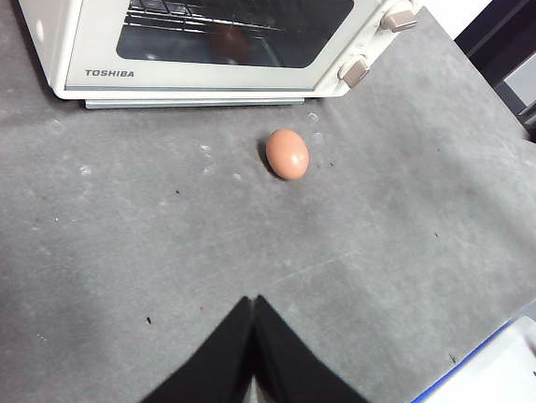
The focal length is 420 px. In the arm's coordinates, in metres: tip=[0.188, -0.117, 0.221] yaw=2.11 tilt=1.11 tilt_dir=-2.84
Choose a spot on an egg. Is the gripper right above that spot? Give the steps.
Egg: at (287, 152)
Going straight down, the gripper lands: below the image
Offset right in the image ≈ 0.113 m
Offset up in the image ≈ 0.275 m
Image right, in the arm's axes = (cos(yaw), sin(yaw)) = (cos(2.11), sin(2.11)) = (-0.513, 0.858)
Image up, in the arm's axes = (-sin(yaw), cos(yaw)) = (-0.858, -0.513)
Move = offset right · image right + offset up · image up = 0.113 · (-0.513, 0.858) + 0.275 · (-0.858, -0.513) = (-0.294, -0.044) m
Goal = tip + move = (0.188, -0.117) + (-0.294, -0.044) = (-0.106, -0.161) m
Distance to move = √((-0.294)² + (-0.044)²) = 0.297 m
Lined up (within 0.02 m)? 0.297 ≥ 0.02, so no
